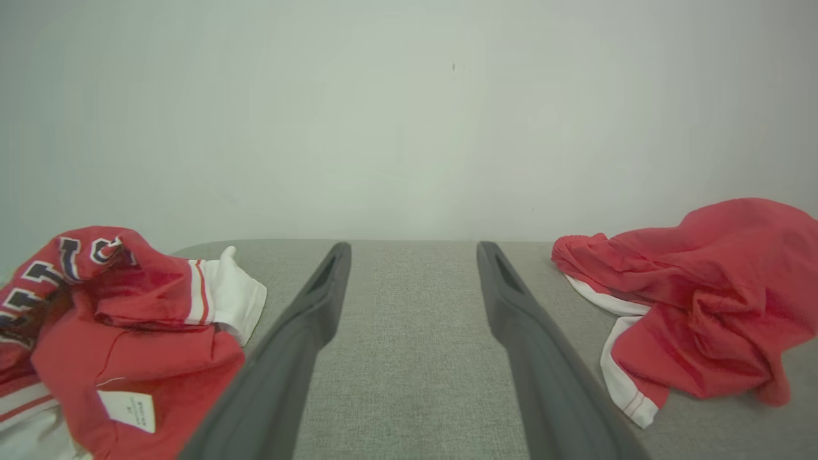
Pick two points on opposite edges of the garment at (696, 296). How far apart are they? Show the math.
Actual size ≈ 15.3 cm
Edge pixels: (680, 222), (719, 396)
Apparent size = √((719 - 680)² + (396 - 222)²) = 178 px
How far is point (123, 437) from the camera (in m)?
0.182
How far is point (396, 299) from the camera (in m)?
0.325
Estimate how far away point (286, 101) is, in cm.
51.7
